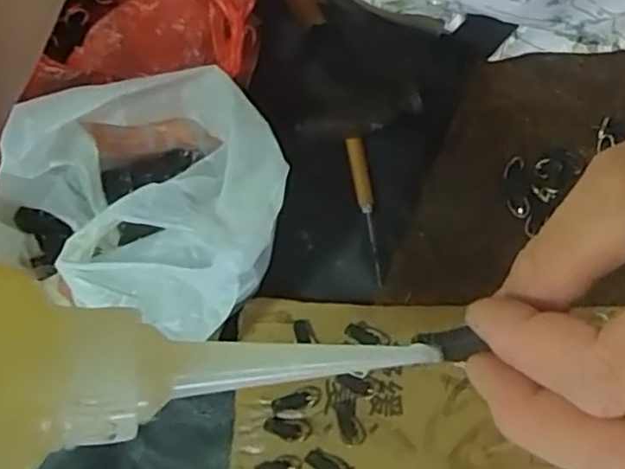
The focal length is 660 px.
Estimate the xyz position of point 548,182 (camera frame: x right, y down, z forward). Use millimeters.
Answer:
(162, -36, 432)

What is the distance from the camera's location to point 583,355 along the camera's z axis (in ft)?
0.44

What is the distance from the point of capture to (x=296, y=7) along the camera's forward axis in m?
0.53

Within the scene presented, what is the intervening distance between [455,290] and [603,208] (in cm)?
29.0

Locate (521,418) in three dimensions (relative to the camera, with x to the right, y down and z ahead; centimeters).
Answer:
(4.9, 4.3, 15.1)

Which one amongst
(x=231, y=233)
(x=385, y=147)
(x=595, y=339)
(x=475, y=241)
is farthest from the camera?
(x=385, y=147)

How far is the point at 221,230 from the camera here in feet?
1.41

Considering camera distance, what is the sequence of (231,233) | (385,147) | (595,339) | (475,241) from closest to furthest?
(595,339)
(231,233)
(475,241)
(385,147)

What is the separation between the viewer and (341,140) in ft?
1.65

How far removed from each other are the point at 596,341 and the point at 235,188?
31.4cm

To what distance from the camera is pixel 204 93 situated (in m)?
0.47

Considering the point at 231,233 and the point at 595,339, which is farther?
the point at 231,233

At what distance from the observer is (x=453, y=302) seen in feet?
1.44

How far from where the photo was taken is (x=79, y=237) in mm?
435

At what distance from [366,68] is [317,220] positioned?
0.12 metres

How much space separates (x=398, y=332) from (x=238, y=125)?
0.567 ft

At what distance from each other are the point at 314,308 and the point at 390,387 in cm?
7.6

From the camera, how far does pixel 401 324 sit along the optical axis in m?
0.44

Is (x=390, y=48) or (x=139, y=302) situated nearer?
(x=139, y=302)

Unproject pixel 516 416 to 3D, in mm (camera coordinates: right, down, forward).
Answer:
(48, 43, 152)

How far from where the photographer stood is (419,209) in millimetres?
463

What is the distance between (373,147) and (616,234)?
1.137 feet
